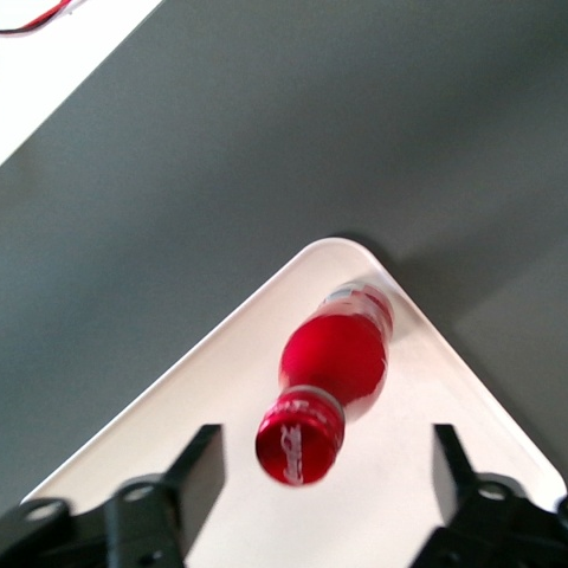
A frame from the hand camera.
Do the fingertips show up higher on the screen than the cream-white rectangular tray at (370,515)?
Yes.
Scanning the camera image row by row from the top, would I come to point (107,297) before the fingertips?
Yes.
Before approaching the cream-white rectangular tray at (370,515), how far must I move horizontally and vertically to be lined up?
I'd say 2.4 cm right and 14.0 cm down.
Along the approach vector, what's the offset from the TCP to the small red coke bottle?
The small red coke bottle is 3.1 cm ahead.
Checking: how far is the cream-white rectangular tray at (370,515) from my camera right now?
Looks like 33.6 cm.
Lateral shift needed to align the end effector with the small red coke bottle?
It's 0.3 cm right.
